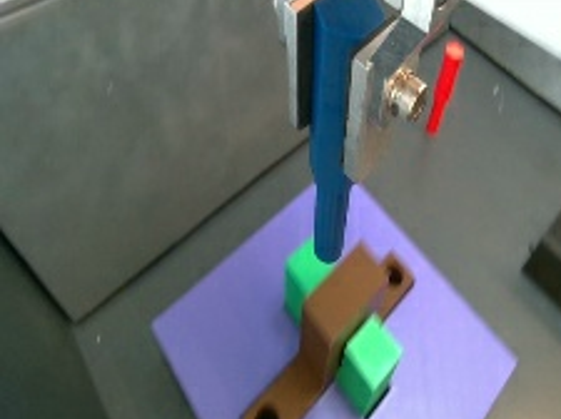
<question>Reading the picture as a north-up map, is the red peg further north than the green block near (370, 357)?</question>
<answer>yes</answer>
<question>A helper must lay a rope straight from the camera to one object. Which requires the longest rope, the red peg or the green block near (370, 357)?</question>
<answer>the red peg</answer>
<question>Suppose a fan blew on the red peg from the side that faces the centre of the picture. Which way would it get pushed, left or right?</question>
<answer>right</answer>
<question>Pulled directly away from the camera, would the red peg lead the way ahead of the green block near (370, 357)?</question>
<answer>yes</answer>
